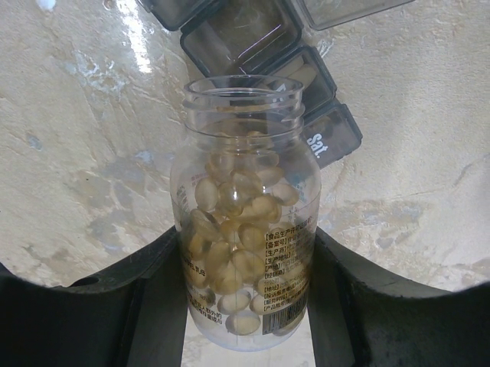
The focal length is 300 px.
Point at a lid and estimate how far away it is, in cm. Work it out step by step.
Pixel: (239, 37)
Edges: (180, 40), (301, 33)
Apparent size = √((301 - 180)² + (40 - 33)²) = 121 px
Physical size ≈ 4.4 cm
Depth = focal length · physical size / apparent size = 300 · 4.4 / 121 = 10.9 cm
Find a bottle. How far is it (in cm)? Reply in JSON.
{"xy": [246, 183], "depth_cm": 8.9}
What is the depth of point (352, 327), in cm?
7.0
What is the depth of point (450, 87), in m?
0.149
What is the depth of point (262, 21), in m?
0.110
